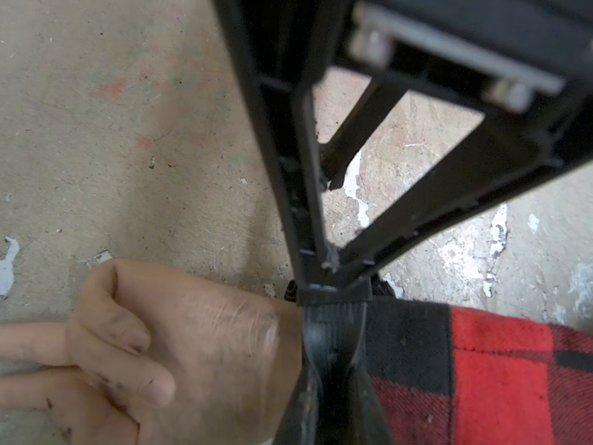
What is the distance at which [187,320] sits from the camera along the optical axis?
0.132 metres

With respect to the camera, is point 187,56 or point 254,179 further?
point 187,56

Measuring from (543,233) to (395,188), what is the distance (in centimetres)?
9.4

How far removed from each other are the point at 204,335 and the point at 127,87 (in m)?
0.181

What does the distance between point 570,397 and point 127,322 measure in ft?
0.523

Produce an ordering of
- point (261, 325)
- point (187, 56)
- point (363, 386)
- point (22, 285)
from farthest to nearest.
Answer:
point (187, 56) > point (22, 285) > point (261, 325) > point (363, 386)

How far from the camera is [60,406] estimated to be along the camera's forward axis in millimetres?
154

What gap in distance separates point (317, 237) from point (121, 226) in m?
0.171

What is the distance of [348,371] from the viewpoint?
0.094 m

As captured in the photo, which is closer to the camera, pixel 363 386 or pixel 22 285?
pixel 363 386

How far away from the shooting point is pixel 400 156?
19.6 centimetres

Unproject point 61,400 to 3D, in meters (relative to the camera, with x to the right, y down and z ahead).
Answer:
(-0.101, 0.073, 0.156)

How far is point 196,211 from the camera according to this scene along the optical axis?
7.98 inches

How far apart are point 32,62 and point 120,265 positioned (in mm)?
184

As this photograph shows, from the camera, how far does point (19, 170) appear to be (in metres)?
0.222

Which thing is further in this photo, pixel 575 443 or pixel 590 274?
pixel 590 274

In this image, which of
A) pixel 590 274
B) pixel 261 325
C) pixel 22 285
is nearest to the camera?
pixel 261 325

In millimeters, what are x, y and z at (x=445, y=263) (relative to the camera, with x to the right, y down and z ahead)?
(90, 23, 179)

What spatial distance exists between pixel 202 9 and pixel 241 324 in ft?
0.726

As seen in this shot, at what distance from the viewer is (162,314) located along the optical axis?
0.136m

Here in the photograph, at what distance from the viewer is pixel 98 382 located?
14.7 centimetres

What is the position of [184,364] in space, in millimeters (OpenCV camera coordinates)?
(-42, 51, 130)

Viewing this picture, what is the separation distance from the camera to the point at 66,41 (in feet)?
0.798
